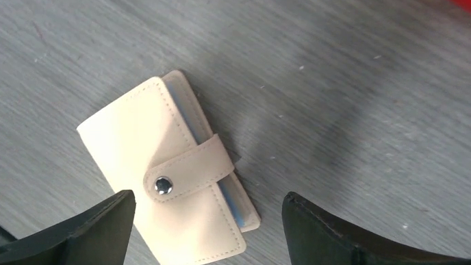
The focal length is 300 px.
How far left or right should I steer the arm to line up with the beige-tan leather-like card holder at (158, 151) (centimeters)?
2.6 centimeters to the left
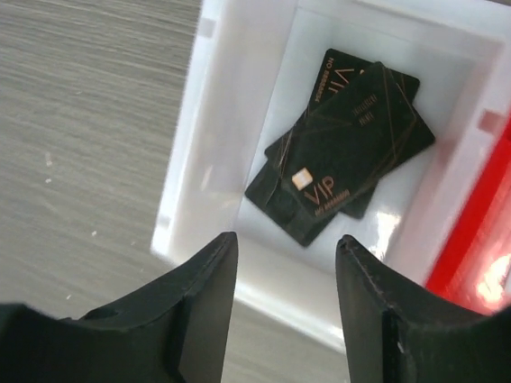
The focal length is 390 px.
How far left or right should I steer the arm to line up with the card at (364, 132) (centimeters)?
4.3 centimeters to the right
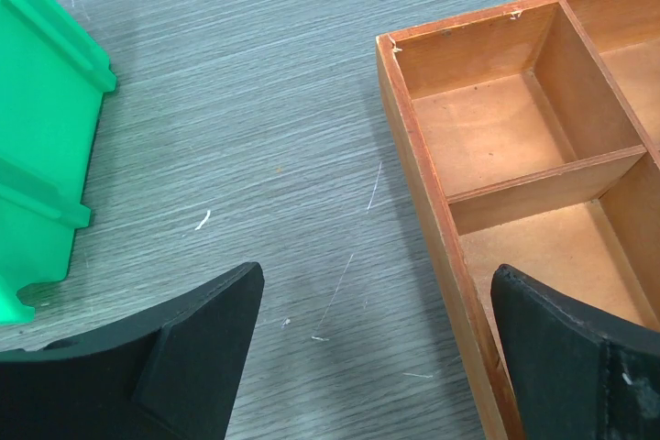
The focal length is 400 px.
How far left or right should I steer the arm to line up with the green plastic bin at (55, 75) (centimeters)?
16.2 centimeters to the left
